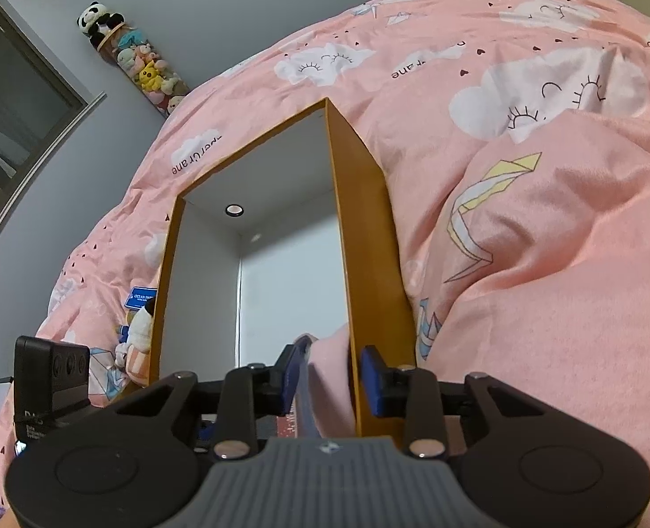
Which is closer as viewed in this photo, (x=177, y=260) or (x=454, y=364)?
(x=454, y=364)

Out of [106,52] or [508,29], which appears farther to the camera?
[106,52]

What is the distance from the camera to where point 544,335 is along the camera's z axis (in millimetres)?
119

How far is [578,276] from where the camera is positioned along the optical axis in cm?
12.6

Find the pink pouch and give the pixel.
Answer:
(331,375)

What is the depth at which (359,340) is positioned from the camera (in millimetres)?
153

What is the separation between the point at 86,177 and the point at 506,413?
1993mm

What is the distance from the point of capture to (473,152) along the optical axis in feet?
0.86

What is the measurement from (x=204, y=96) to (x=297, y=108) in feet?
2.12

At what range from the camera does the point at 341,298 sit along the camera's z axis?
315mm

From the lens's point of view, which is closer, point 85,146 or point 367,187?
point 367,187

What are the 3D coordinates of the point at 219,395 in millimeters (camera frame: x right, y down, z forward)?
(-30, 37, 86)

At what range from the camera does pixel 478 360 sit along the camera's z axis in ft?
0.46

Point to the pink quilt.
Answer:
[535,264]

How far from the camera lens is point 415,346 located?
224mm

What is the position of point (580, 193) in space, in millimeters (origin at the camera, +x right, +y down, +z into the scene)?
(139, -40, 140)

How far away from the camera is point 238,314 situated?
1.269 ft

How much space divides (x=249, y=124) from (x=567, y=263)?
24.79 inches

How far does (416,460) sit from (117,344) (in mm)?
516
